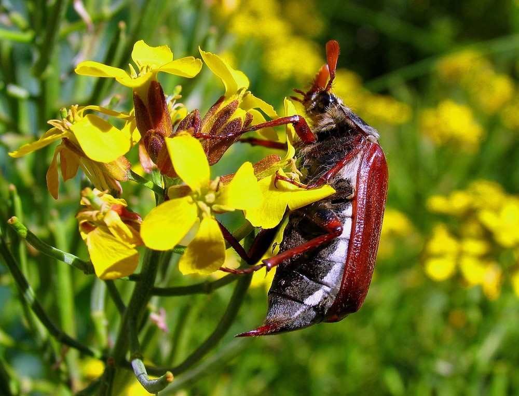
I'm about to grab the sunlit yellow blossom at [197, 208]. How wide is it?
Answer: 1.4cm
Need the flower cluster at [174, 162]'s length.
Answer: 3.6cm
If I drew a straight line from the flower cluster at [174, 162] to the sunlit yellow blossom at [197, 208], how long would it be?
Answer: 0.6cm
